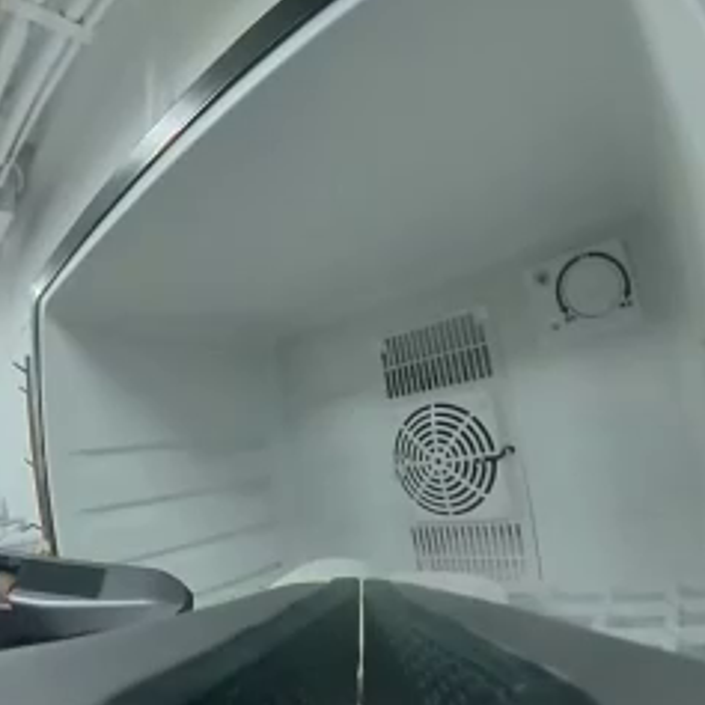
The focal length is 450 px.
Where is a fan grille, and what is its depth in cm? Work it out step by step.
Pixel: (450, 465)
Edge pixels: (399, 428), (493, 490)
Size in pixels = sqrt((493 - 399)^2 + (490 - 428)^2) = 113 px
Physical size: about 7.9 cm
Distance from the camera = focal length * physical size / size in pixels = 450 * 7.9 / 113 = 31.5 cm
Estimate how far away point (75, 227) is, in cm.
23.1
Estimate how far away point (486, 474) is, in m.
0.287
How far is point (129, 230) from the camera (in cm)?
20.5
